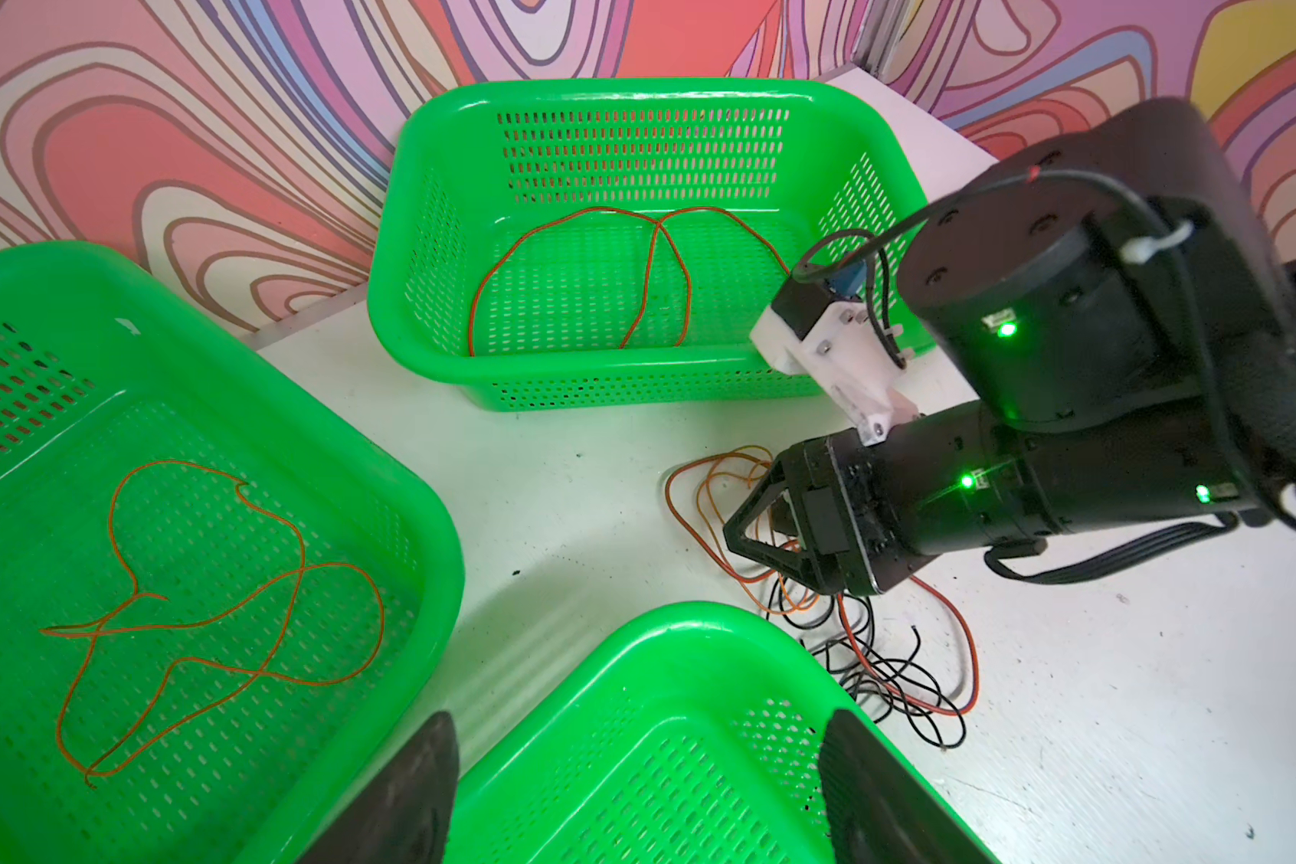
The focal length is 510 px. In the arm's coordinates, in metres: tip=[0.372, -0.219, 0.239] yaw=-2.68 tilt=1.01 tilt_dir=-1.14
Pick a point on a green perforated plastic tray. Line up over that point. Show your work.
Green perforated plastic tray: at (643, 802)
Going straight down, the gripper lands at: (619, 771)
Error right in the picture ≈ 0.013 m
Error up in the picture ≈ -0.014 m
Picture right, in the arm's axes = (cos(yaw), sin(yaw)) = (cos(-2.68), sin(-2.68)) = (-0.895, -0.445)
Picture up, in the arm's axes = (-sin(yaw), cos(yaw)) = (0.445, -0.895)
Move = error right · picture right + error up · picture up = 0.013 · (-0.895, -0.445) + (-0.014) · (0.445, -0.895) = (-0.018, 0.007) m
New position = tip + move = (0.372, -0.219) + (-0.018, 0.007) = (0.354, -0.212) m
Length of the move = √((-0.018)² + 0.007²) = 0.019 m
Lined up to begin with (within 0.02 m)? 0.019 < 0.02, so yes
